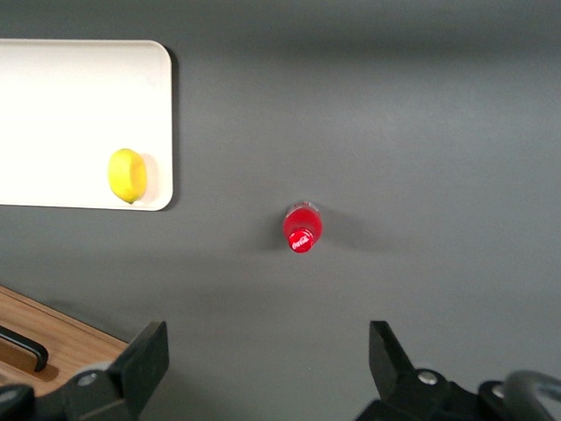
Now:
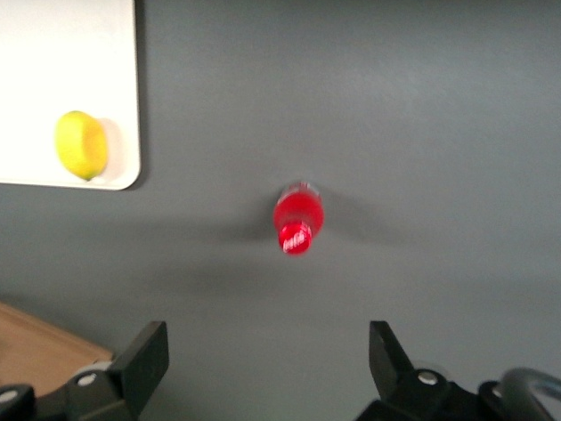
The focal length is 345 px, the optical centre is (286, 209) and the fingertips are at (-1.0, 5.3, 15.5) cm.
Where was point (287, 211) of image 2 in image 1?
[293, 222]
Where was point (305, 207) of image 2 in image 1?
[308, 219]
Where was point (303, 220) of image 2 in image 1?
[306, 228]
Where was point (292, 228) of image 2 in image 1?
[298, 233]
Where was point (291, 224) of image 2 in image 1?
[297, 231]
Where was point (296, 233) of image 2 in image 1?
[301, 237]
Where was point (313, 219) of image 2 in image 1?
[314, 228]
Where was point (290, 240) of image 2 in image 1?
[297, 242]
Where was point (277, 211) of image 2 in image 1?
[286, 222]
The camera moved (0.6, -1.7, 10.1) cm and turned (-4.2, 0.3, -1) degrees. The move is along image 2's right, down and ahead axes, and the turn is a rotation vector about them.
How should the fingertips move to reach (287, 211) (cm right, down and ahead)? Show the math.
Match in image 1: (293, 222)
Lens distortion: small
Without the rotation = (293, 222) rotated by (4.2, -0.3, 1) degrees = (291, 197)
Parallax in y = 197 - 211 = -14 px
Pixels from centre = 197 - 209 = -12 px
Depth = (focal length × move down - pixels from centre × move ahead) / parallax = (345 × (-1.7) - (-12) × 10.1) / (-14) = (-586.5 - (-121.2)) / (-14) = -465.3 / (-14) = 33.2 cm
Right of the camera = (x - centre x) × depth / focal length = (287 - 286) × 33.2 / 345 = 0.1 cm
Down from the camera = (y - centre y) × depth / focal length = (211 - 209) × 33.2 / 345 = 0.2 cm
Offset = (right, down, depth) - fingertips = (0.1, 0.2, 33.2) - (-1.0, 5.3, 15.5) = (1.1, -5.1, 17.7) cm
Would the fingertips close on that exact spot? no
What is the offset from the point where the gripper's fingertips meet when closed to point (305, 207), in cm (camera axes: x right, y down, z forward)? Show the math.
Match in image 1: (308, 219)
Lens distortion: small, but the point shifts too little to triangulate reliably
Depth ≈ 33.2 cm
Right of the camera = (x - centre x) × depth / focal length = (305 - 286) × 33.2 / 345 = 1.8 cm
Down from the camera = (y - centre y) × depth / focal length = (207 - 209) × 33.2 / 345 = -0.2 cm
Offset = (right, down, depth) - fingertips = (1.8, -0.2, 33.2) - (-1.0, 5.3, 15.5) = (2.8, -5.5, 17.7) cm
Would the fingertips close on that exact spot? no
